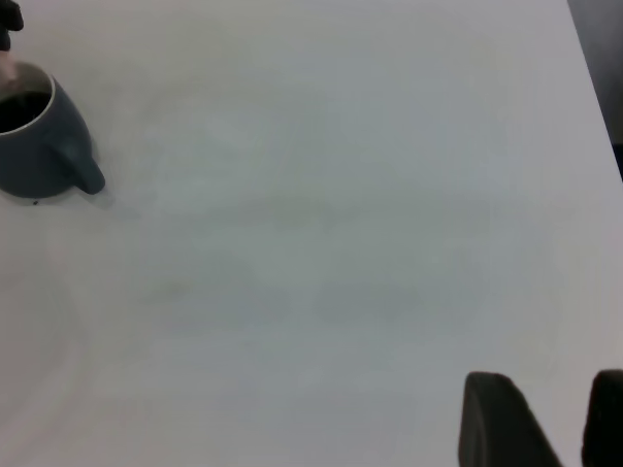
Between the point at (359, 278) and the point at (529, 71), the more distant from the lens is the point at (529, 71).
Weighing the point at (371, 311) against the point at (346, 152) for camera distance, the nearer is the point at (371, 311).
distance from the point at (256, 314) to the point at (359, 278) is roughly 9 cm
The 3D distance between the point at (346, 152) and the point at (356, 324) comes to 17 cm.
